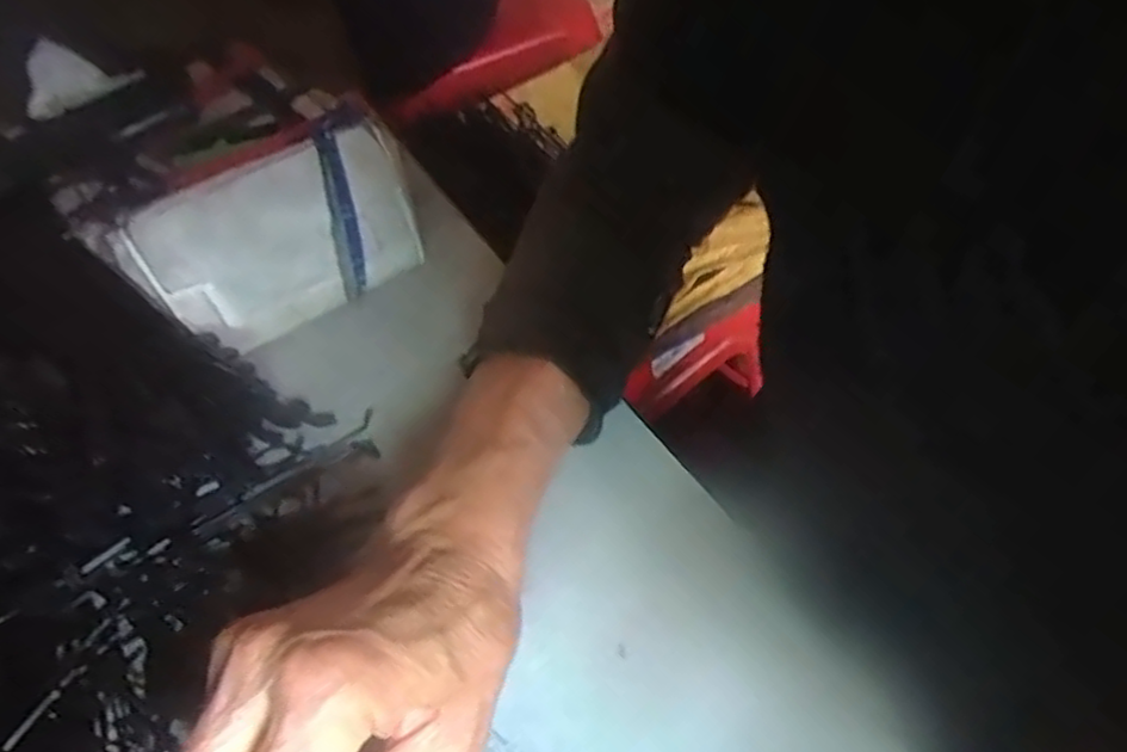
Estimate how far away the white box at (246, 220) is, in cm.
38.2
